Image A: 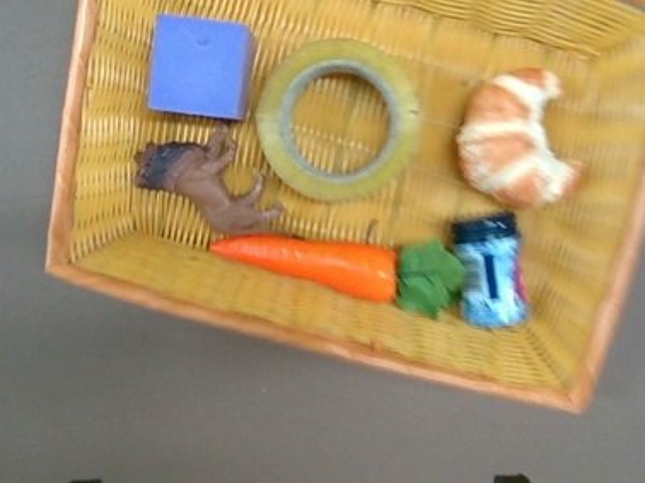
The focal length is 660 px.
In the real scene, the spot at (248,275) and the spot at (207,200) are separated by 6.3 cm, point to point.
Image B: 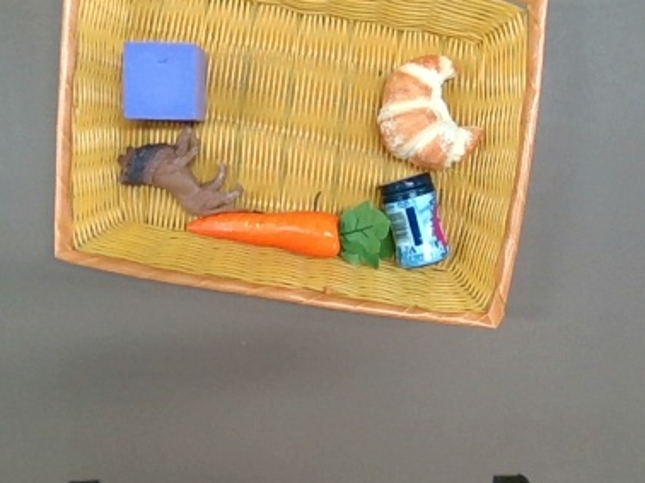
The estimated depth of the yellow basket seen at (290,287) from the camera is 57.5 cm.
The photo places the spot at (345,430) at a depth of 63.7 cm.
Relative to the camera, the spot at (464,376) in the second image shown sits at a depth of 62.8 cm.
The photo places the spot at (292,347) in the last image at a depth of 63.0 cm.
